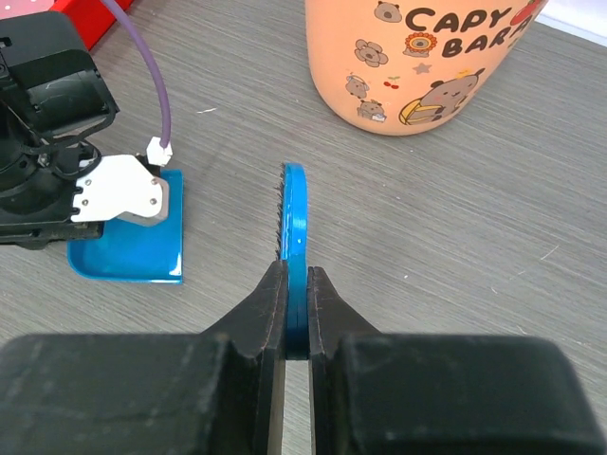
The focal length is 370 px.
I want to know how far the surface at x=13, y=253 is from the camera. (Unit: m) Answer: 0.401 m.
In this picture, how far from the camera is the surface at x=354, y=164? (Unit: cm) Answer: Depth: 43.6 cm.
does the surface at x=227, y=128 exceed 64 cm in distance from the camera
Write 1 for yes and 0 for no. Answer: 0
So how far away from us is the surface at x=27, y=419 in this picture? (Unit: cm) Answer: Estimated at 3.0 cm.
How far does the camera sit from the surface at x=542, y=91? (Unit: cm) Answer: About 46.8 cm.
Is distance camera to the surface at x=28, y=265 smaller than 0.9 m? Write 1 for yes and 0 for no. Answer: 1
